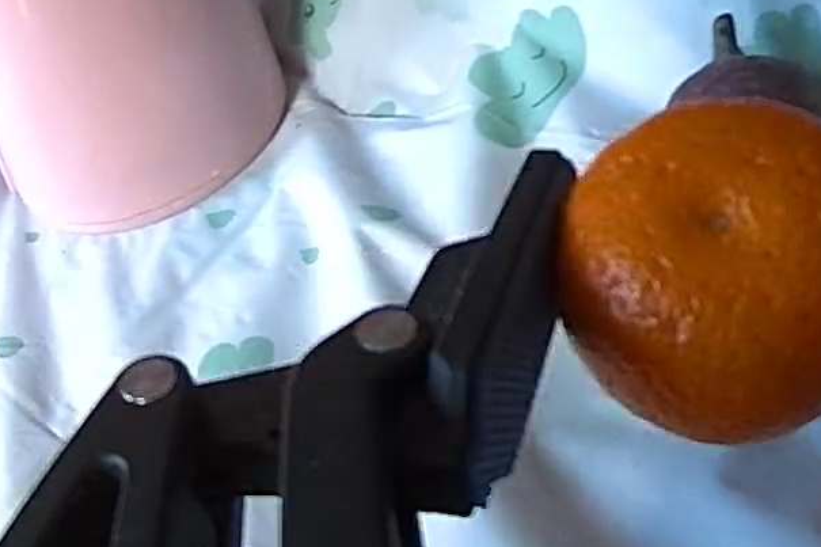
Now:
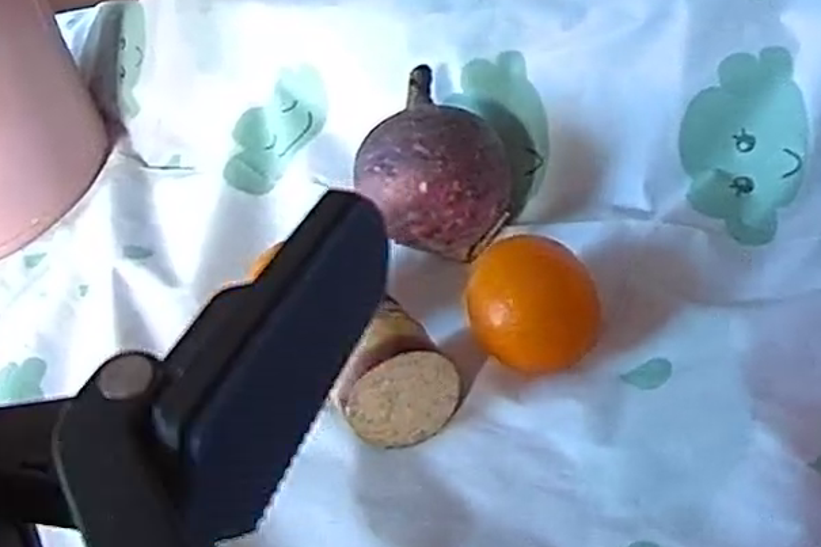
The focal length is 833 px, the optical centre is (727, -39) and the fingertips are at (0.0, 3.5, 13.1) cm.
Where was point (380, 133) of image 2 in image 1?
[708, 82]
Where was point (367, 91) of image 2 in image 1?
[640, 40]
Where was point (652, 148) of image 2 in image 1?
out of view
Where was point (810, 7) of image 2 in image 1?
out of view
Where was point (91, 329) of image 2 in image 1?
[329, 295]
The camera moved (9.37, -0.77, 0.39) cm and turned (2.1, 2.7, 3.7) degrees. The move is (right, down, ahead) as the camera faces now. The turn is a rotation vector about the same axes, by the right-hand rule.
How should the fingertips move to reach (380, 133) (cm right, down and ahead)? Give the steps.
In image 1: (708, 82)
Lens distortion: too large to triangulate
Estimated depth ≈ 24.1 cm
Right of the camera ≈ -10.9 cm
Down from the camera ≈ 5.4 cm
Offset = (right, down, depth) - fingertips = (-10.9, 5.4, 24.1) - (0.0, 3.5, 13.1) = (-10.9, 1.9, 11.0) cm
Between the fingers? no
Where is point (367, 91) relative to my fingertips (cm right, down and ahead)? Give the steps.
In image 1: (640, 40)
Lens distortion: too large to triangulate
Estimated depth ≈ 29.5 cm
Right of the camera ≈ -13.8 cm
Down from the camera ≈ 5.0 cm
Offset = (right, down, depth) - fingertips = (-13.8, 5.0, 29.5) - (0.0, 3.5, 13.1) = (-13.8, 1.5, 16.4) cm
Between the fingers? no
